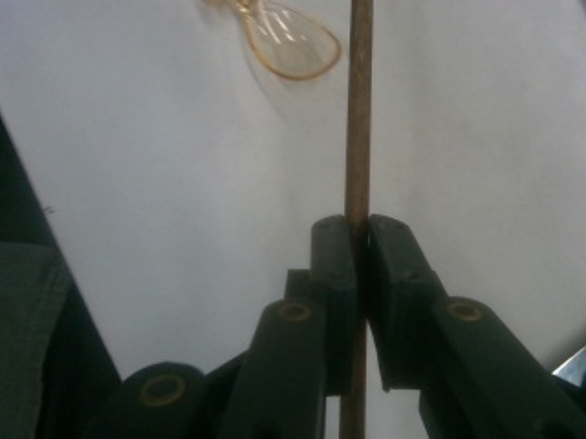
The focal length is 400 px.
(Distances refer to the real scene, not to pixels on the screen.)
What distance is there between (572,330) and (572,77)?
101mm

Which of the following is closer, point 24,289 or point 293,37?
point 293,37

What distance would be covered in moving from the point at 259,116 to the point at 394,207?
0.203ft

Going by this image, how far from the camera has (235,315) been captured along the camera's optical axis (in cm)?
14.7

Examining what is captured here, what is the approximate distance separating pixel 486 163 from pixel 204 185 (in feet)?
0.356

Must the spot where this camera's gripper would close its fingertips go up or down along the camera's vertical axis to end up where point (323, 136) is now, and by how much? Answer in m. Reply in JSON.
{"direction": "up", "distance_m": 0.038}

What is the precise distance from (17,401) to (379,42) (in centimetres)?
23.1

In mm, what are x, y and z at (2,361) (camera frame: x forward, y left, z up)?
(200, 139, -68)

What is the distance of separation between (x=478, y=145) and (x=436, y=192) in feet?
0.084

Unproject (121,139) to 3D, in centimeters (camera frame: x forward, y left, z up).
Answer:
(15.2, 6.3, 3.0)

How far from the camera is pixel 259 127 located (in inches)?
5.98

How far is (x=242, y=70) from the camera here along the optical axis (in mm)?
153

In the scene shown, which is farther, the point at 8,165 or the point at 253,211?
the point at 8,165

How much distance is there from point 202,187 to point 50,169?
55 millimetres

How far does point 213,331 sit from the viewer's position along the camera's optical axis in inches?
5.78

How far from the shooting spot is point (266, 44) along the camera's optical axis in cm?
15.4

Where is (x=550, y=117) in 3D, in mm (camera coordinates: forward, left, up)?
(151, -103, 41)

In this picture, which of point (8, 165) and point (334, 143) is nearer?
point (334, 143)

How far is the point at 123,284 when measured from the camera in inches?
5.84

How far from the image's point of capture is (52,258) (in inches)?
8.59

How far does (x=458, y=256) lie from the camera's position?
148 mm

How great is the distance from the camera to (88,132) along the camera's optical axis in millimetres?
152

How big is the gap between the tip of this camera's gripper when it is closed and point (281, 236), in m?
0.043

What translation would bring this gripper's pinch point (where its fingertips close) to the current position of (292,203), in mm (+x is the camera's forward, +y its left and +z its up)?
(38, 17, 12)

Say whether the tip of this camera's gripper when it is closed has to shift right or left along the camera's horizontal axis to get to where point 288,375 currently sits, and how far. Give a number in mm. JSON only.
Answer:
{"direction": "left", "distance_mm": 18}
